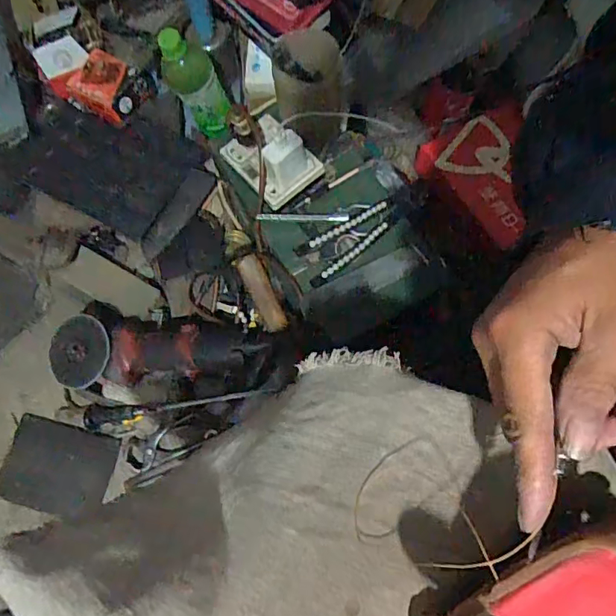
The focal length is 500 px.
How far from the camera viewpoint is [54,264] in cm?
70.3

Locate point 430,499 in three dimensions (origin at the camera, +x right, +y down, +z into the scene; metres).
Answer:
(0.068, 0.106, 0.279)

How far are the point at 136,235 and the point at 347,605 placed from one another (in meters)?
0.594

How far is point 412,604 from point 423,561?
0.068ft

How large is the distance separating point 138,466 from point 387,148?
0.535m

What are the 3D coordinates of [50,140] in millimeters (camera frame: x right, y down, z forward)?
(-364, -237, 709)

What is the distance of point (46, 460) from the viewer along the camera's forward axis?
65.4cm

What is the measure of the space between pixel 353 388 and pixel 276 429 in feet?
0.194

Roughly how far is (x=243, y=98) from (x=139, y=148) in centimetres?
17.9

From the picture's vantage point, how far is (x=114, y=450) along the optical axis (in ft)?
2.161

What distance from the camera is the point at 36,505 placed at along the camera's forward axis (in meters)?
0.639

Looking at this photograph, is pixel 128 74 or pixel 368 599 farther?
pixel 128 74

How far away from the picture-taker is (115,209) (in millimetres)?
716

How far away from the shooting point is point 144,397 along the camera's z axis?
64.0 centimetres

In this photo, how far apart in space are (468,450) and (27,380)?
24.21 inches

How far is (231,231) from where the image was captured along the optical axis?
697 mm

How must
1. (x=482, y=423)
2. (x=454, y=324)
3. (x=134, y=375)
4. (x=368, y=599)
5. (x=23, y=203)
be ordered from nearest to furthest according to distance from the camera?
1. (x=368, y=599)
2. (x=482, y=423)
3. (x=454, y=324)
4. (x=134, y=375)
5. (x=23, y=203)

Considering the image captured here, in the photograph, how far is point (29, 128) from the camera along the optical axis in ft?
2.329

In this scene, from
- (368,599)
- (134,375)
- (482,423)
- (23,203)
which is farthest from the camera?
(23,203)

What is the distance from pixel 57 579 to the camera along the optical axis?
28.2 cm

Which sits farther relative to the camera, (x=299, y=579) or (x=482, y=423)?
(x=482, y=423)

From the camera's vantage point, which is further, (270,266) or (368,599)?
(270,266)

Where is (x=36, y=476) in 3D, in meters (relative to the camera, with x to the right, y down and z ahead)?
(-0.351, 0.217, 0.648)
